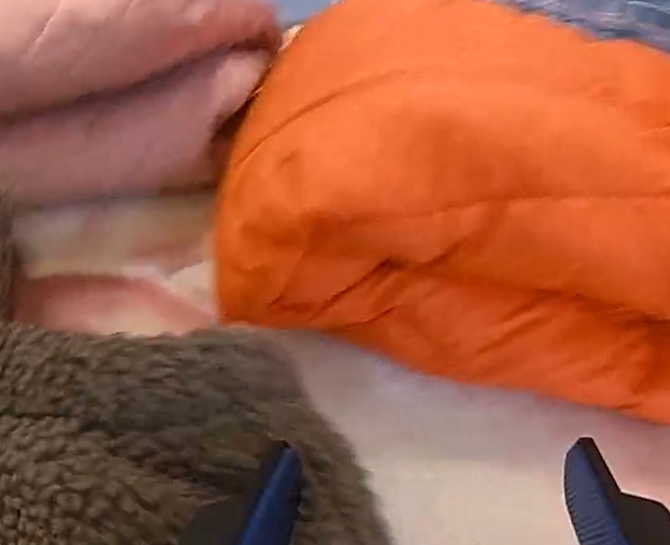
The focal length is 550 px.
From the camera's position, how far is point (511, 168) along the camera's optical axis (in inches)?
6.19

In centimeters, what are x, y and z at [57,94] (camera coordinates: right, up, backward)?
(-12.0, 7.5, -20.7)

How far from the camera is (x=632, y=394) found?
0.174m

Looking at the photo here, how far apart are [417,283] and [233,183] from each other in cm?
7.1

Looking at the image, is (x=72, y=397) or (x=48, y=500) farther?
(x=72, y=397)

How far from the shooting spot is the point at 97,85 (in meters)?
0.209

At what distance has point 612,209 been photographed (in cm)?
15.2

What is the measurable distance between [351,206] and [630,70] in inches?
6.11

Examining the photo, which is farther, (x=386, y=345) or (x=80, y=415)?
(x=386, y=345)

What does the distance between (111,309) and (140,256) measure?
29mm

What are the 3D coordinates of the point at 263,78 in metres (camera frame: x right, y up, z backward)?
(-0.036, 0.090, -0.248)

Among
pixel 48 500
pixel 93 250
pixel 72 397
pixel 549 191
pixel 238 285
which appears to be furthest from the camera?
pixel 93 250

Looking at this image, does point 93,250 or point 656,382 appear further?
point 93,250

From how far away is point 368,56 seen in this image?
0.681ft

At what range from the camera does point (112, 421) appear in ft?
0.401

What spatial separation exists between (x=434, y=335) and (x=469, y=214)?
4.2 cm

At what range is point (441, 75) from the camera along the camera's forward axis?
7.25 inches

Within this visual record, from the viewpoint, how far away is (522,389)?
0.189 m

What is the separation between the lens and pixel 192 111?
226 mm

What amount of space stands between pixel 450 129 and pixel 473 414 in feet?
0.313

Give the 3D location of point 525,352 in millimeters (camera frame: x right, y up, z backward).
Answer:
(63, -26, -174)

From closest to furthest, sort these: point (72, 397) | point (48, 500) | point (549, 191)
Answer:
point (48, 500) → point (72, 397) → point (549, 191)
